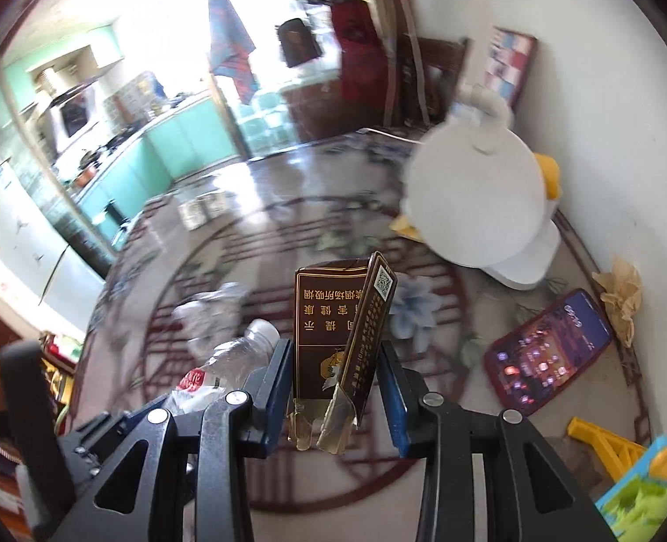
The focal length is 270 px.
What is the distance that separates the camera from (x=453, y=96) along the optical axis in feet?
1.537

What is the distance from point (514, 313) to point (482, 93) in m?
0.227

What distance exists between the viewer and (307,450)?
0.210 m

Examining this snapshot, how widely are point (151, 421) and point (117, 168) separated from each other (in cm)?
260.9

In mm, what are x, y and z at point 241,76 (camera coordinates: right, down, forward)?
(-339, -719, 770)

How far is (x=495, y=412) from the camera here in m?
0.191

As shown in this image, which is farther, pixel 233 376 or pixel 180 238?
pixel 180 238

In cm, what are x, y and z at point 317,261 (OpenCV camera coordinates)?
(-2.0, -1.2, 34.5)

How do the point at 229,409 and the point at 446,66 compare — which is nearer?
the point at 229,409

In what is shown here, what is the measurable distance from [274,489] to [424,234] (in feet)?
1.033

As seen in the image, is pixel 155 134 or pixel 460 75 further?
pixel 155 134

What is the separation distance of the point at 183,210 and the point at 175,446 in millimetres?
471

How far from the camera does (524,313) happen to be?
0.239 m

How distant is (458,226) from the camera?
26.8cm

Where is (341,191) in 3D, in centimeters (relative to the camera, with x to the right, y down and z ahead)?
(1.3, -12.9, 42.8)

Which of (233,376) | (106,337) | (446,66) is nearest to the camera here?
(233,376)

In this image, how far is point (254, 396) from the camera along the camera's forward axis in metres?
0.086

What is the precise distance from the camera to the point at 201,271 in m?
0.388

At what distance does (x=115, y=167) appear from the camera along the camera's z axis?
1.652 m

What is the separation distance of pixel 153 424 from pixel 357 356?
0.081m

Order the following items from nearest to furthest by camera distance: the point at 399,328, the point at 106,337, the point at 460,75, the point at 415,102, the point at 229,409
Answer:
the point at 229,409, the point at 399,328, the point at 106,337, the point at 460,75, the point at 415,102

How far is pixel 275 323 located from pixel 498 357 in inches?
9.46

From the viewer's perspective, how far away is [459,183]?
256mm
